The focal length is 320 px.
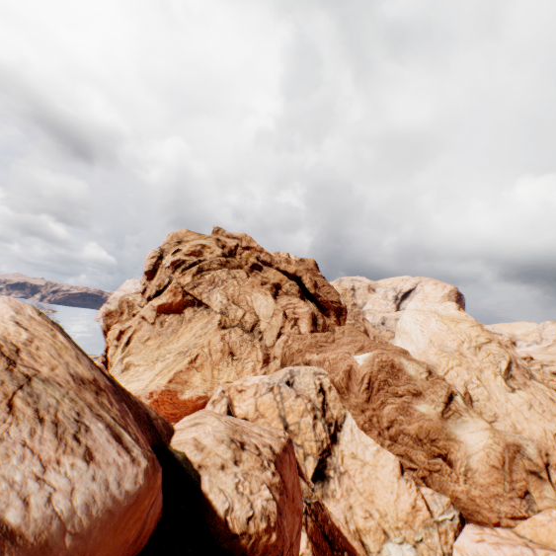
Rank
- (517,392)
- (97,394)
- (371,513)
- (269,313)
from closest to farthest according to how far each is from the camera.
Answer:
(97,394) → (371,513) → (517,392) → (269,313)

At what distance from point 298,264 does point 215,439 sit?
162 feet

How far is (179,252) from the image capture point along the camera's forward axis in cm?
4213

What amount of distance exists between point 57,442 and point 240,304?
119 feet

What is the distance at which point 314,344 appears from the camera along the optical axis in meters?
36.6

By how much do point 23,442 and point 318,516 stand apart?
17.7 m

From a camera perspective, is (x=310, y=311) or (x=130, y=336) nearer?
(x=130, y=336)

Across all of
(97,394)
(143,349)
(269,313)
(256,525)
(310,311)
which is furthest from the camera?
(310,311)

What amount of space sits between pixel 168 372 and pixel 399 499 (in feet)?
77.0

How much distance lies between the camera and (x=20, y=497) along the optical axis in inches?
110

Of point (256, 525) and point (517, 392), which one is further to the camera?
point (517, 392)

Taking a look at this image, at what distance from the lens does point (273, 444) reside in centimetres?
911

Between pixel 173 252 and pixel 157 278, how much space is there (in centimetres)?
395

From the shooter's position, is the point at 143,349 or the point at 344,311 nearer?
the point at 143,349

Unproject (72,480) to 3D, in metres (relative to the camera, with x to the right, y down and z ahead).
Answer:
(-2.14, 2.11, 3.23)

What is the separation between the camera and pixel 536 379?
34.8 meters

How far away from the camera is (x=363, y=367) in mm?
28344

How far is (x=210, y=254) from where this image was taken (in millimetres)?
43492

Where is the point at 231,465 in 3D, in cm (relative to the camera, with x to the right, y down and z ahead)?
(-109, 443, 725)

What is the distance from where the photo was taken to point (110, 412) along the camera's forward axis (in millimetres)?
4478

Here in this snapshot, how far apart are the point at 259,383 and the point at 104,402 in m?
25.9

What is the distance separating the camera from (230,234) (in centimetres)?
4856

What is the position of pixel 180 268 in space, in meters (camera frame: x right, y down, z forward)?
(-12.57, -1.14, 41.02)
